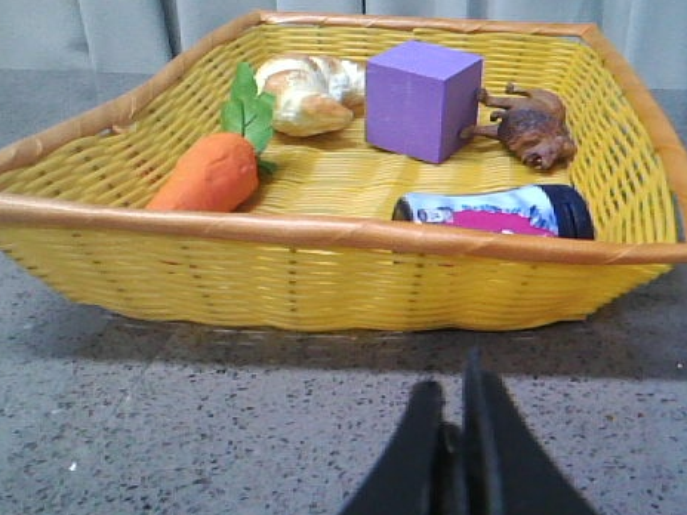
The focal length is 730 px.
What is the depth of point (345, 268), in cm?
26.1
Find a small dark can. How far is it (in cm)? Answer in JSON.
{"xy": [495, 210], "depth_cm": 29.8}
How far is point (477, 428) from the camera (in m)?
0.095
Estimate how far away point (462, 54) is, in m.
0.505
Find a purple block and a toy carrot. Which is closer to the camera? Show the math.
Purple block: at (424, 98), depth ~ 46.7 cm
Toy carrot: at (215, 166), depth ~ 38.3 cm
Depths: 38.3 < 46.7
Closer to the camera: toy carrot
